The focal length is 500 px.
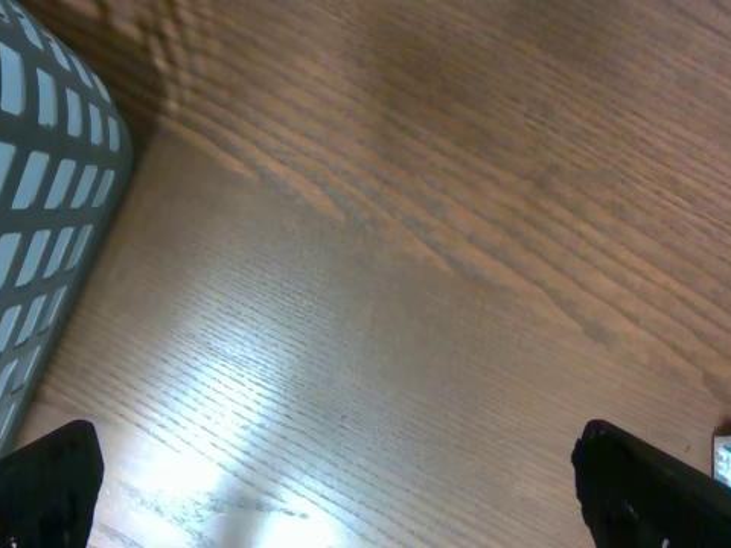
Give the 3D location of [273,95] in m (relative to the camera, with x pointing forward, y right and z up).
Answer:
(0.293, -0.056, 0.107)

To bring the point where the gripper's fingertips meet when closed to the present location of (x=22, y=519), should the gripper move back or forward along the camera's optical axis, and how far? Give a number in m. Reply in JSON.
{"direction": "back", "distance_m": 0.020}

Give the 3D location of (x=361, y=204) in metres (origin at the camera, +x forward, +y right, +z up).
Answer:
(0.301, -0.003, 0.042)

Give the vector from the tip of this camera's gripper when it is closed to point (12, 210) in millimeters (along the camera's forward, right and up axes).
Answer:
(77, -122, 57)

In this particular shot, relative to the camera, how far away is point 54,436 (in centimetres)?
8.3

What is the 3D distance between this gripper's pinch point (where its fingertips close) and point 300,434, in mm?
233

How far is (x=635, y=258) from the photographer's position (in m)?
0.309

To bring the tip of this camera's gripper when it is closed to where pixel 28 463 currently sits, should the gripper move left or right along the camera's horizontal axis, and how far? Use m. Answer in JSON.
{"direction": "left", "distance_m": 0.047}

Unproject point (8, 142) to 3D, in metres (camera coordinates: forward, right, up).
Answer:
(0.154, -0.117, 0.043)

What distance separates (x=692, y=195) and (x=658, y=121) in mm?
49

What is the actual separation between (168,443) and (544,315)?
9.94 inches

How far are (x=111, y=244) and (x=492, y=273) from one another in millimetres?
237

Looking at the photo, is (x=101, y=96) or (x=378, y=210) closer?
(x=101, y=96)

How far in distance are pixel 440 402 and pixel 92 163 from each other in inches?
9.37

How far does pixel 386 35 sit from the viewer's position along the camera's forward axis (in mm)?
292

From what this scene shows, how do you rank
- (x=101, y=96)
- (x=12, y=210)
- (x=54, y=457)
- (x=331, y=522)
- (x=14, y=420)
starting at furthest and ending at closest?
(x=331, y=522), (x=14, y=420), (x=101, y=96), (x=12, y=210), (x=54, y=457)

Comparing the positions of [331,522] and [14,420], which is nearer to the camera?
[14,420]

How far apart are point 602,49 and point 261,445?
1.043ft

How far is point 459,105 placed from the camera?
29.7 cm

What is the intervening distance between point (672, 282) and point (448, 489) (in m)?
0.189

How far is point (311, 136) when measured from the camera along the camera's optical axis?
0.972ft

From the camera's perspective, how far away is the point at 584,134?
301mm

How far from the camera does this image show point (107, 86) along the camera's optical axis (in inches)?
11.38

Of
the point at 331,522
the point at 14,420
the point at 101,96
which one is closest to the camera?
the point at 101,96

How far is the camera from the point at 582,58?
11.69 inches

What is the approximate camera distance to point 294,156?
0.297 meters
